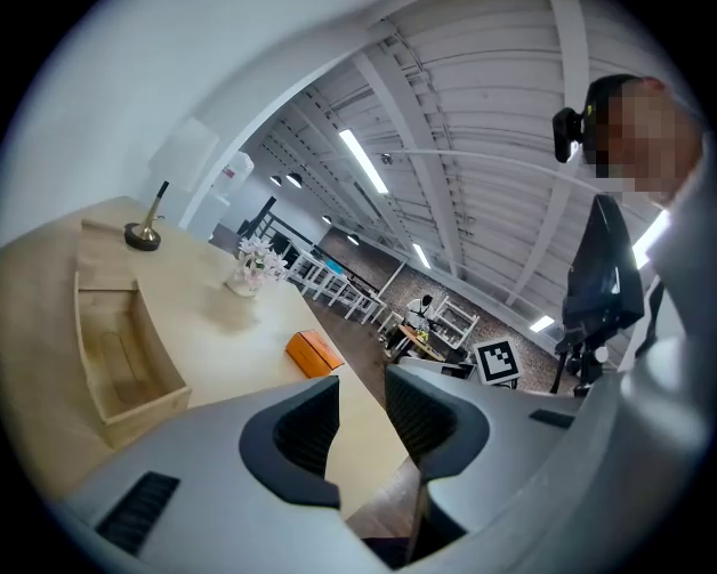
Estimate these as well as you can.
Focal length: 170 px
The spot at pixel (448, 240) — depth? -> 3135 millimetres
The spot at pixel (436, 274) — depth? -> 4848 millimetres
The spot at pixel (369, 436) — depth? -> 360 millimetres
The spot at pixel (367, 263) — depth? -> 5029 millimetres
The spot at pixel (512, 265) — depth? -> 2700 millimetres
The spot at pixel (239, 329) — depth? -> 404 millimetres
